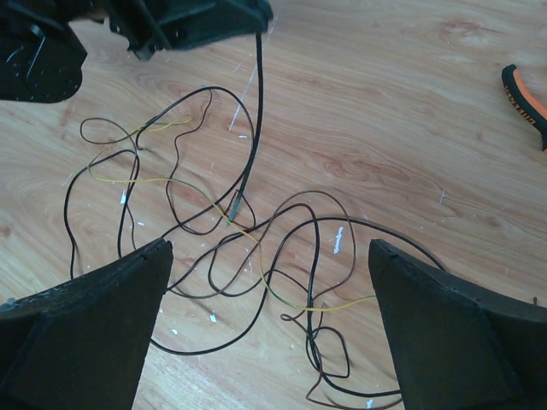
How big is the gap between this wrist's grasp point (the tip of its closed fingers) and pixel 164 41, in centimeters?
18.6

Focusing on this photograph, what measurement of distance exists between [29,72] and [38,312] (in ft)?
0.934

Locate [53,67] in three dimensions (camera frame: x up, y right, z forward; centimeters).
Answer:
(11.5, -18.5, 27.9)

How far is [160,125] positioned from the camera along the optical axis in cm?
40.8

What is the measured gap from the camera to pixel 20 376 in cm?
6.3

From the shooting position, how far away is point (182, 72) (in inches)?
16.64

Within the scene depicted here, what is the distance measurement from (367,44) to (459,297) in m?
0.353

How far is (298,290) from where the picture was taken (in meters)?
0.314

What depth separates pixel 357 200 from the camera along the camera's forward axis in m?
0.324

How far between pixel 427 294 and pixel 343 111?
289mm

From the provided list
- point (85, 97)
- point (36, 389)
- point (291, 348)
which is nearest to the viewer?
point (36, 389)

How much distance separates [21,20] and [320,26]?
0.958 feet

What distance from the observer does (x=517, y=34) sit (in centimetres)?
32.9

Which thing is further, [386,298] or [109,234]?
[109,234]

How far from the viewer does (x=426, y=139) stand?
32.3 cm

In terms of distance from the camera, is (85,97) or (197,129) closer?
(197,129)

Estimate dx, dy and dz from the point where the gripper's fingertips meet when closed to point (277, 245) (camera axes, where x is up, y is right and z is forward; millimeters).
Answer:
(-23, 13, 182)

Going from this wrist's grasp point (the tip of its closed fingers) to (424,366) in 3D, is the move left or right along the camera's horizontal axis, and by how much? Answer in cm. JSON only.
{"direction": "right", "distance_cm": 5.1}

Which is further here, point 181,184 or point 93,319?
point 181,184

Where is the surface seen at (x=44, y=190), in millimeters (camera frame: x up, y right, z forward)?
(17, -293, 426)

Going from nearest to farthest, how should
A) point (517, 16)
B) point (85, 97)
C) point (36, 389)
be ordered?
1. point (36, 389)
2. point (517, 16)
3. point (85, 97)

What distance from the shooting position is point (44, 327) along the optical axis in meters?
0.068

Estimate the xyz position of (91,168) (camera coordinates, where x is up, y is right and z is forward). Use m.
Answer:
(0.043, -0.226, 0.417)

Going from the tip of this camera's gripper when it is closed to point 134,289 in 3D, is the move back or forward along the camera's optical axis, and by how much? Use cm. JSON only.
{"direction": "back", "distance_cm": 3.7}

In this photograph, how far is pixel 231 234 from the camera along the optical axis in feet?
1.136

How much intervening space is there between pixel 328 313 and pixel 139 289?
22.2 centimetres

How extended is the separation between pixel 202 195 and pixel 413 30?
0.292 m
